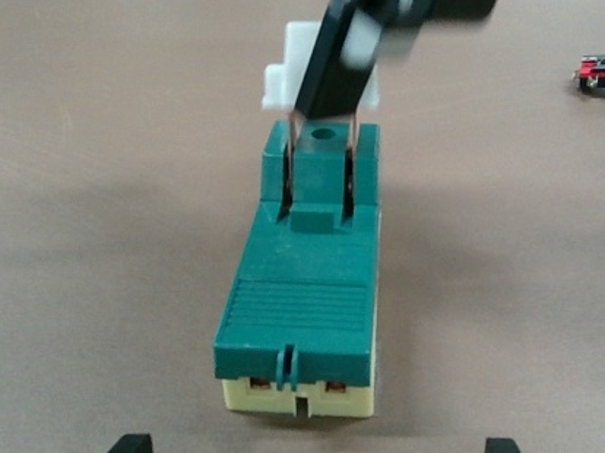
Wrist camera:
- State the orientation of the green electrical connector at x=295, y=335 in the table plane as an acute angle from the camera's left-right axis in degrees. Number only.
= 83
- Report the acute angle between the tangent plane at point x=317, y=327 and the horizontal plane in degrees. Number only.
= 4
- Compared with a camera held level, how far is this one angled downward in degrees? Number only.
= 36
